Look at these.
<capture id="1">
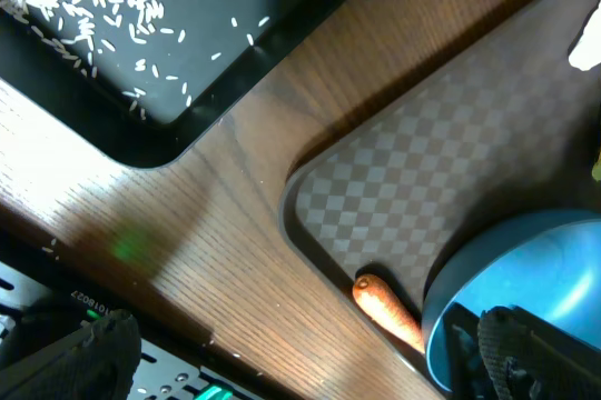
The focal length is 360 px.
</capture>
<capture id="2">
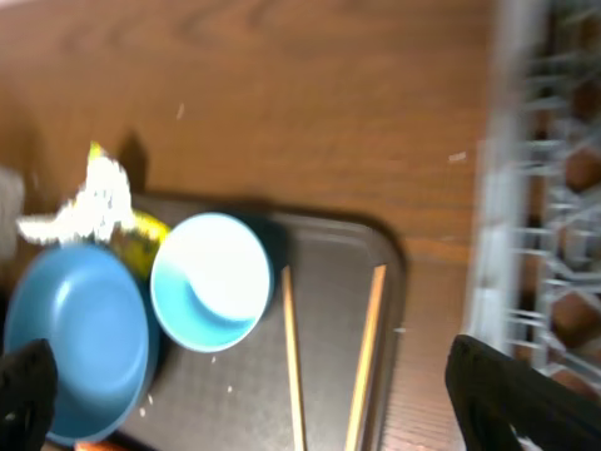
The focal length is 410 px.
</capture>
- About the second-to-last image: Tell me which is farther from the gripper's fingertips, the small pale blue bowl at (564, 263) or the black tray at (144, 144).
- The small pale blue bowl
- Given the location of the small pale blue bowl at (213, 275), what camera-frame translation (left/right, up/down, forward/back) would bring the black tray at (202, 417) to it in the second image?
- Right: 11 mm, up: 142 mm, forward: 10 mm
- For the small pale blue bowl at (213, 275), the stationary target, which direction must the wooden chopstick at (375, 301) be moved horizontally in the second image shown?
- Left
